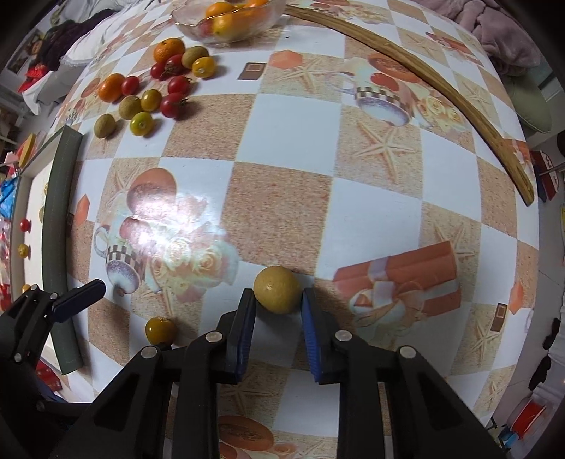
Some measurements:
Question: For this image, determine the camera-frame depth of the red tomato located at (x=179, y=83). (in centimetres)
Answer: Depth: 13.8 cm.

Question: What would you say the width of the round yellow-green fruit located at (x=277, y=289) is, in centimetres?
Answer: Roughly 2.4 cm.

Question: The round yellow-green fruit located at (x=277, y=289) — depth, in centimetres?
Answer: Estimated at 10.8 cm.

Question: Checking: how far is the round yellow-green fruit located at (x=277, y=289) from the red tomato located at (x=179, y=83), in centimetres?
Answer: approx 18.5 cm

